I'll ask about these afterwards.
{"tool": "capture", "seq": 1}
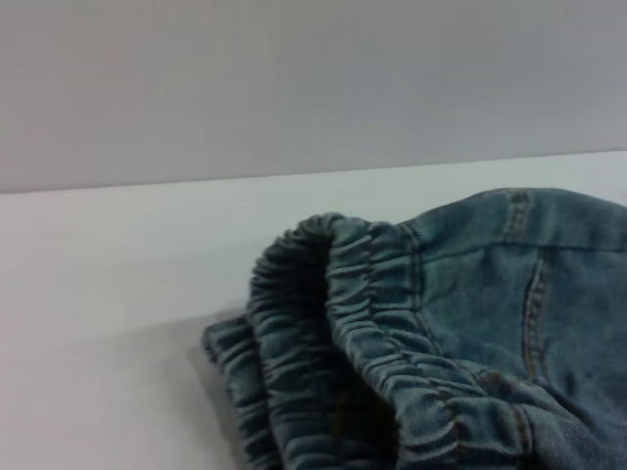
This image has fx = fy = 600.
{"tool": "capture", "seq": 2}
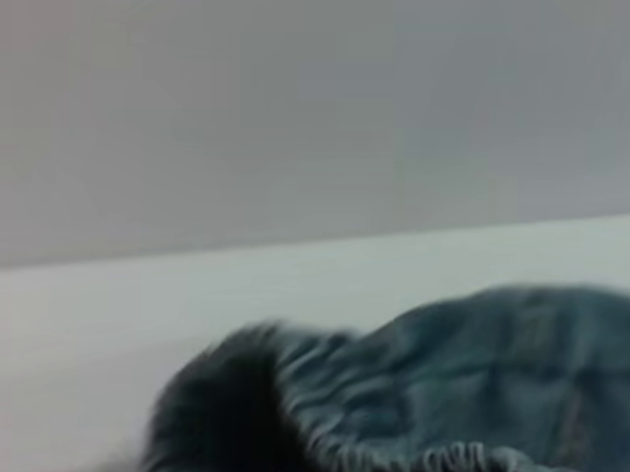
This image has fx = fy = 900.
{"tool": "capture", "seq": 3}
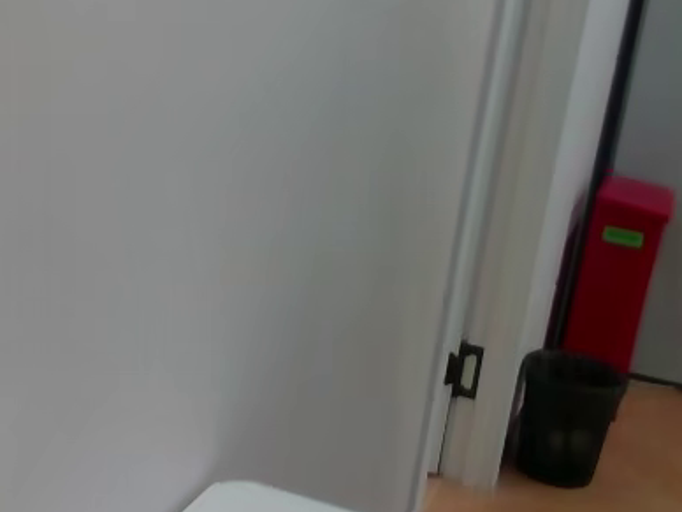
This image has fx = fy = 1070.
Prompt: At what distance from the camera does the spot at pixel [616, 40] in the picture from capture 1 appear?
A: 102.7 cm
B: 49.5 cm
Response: B

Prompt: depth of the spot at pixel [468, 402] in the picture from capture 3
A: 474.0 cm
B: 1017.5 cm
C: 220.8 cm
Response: C

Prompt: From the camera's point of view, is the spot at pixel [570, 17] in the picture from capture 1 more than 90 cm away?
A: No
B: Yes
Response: A

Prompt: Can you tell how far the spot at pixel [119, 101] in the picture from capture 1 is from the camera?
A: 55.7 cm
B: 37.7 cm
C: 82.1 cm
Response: B

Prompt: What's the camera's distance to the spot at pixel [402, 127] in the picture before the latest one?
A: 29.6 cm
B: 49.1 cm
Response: B

